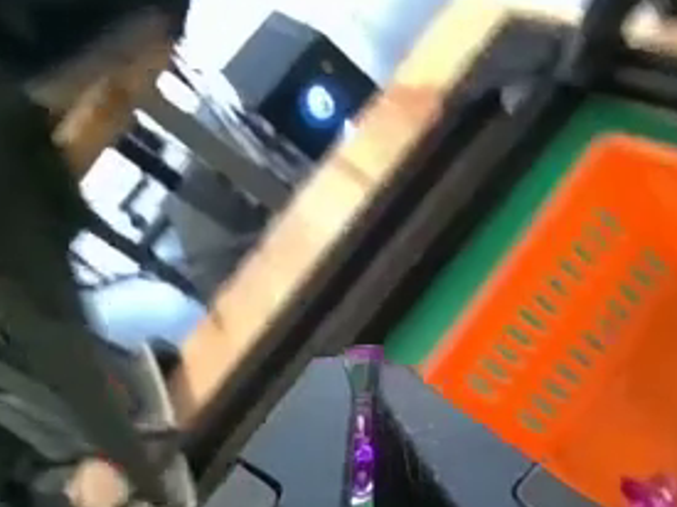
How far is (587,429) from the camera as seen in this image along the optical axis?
10.92 inches

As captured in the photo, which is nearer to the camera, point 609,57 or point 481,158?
point 609,57

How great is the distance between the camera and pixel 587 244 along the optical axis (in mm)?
271

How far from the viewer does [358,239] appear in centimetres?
42.2

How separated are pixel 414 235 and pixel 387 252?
2.0 cm

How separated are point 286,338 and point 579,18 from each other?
210mm

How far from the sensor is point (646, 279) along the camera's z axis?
0.280 m

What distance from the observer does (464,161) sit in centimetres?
39.9

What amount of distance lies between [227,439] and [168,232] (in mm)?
2547

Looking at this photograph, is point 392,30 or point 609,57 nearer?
point 609,57

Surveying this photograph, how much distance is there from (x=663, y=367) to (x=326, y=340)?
0.176m

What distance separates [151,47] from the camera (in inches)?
6.87

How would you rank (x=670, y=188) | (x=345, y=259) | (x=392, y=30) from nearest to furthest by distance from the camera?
(x=670, y=188) < (x=345, y=259) < (x=392, y=30)

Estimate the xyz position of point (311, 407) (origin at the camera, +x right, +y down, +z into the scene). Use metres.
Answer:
(-0.003, 0.017, 0.089)

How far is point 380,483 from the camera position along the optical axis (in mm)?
94

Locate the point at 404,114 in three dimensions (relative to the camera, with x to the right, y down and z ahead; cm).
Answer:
(4.0, -8.6, 50.3)

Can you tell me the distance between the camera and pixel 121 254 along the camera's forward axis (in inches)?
109.82

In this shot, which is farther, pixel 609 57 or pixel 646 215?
pixel 609 57

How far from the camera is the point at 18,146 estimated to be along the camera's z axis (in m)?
0.157

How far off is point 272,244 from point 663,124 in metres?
0.282

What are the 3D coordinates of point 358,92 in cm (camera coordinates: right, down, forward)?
(4.2, -36.2, 182.7)

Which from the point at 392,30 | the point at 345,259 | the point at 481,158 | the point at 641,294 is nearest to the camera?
the point at 641,294

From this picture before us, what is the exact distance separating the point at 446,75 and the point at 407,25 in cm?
207.3
